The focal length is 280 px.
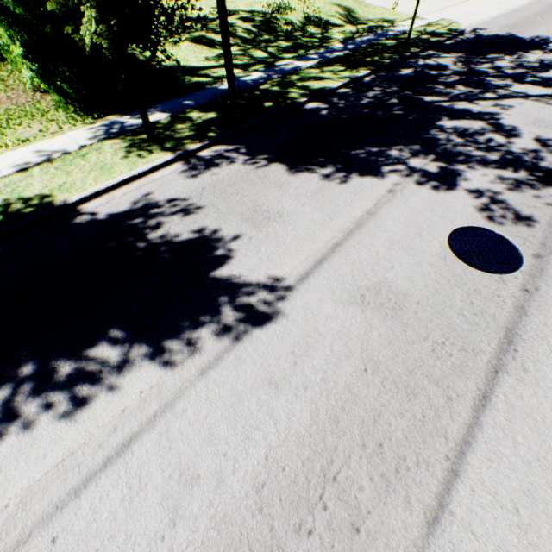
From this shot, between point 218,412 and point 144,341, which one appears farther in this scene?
point 144,341

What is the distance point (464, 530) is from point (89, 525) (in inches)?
138

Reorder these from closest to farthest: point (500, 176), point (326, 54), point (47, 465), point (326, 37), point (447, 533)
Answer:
point (447, 533) → point (47, 465) → point (500, 176) → point (326, 54) → point (326, 37)

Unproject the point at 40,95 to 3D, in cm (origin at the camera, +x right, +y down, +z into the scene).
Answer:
(-781, -598, 914)

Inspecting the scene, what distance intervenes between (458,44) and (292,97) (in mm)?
10125

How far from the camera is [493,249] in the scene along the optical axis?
4672 millimetres

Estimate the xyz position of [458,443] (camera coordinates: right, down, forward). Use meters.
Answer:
(1.96, 1.80, 2.96)

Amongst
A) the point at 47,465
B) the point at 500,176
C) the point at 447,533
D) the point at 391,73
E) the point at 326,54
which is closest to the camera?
the point at 447,533

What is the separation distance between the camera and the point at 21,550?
2.50 meters

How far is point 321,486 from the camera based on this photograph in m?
2.75

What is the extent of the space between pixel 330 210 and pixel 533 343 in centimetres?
365

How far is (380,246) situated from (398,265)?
1.56 ft

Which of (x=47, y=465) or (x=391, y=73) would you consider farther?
(x=391, y=73)

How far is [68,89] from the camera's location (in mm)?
7668

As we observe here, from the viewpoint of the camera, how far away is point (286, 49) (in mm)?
12570

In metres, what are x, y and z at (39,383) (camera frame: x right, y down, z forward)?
(-2.94, 1.34, 3.43)

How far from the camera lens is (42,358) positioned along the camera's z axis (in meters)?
3.63

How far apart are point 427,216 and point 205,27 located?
6.16 metres

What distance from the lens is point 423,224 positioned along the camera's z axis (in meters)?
5.09

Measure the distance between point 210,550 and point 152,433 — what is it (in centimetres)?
122

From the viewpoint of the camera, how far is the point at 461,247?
4.72m

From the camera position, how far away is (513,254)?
4.59 m

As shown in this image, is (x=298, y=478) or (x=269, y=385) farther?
(x=269, y=385)
